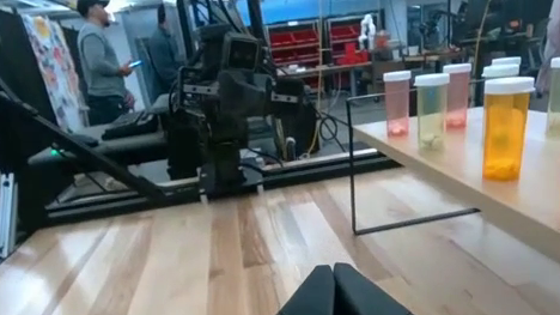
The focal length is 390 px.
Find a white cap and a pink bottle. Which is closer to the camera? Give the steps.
White cap: pixel (510, 85), depth ≈ 22.9 cm
Pink bottle: pixel (460, 71), depth ≈ 38.8 cm
Comparison: 22.9 < 38.8
Closer: white cap
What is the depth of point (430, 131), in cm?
32.8
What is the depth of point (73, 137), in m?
0.69
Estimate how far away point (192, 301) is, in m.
0.40
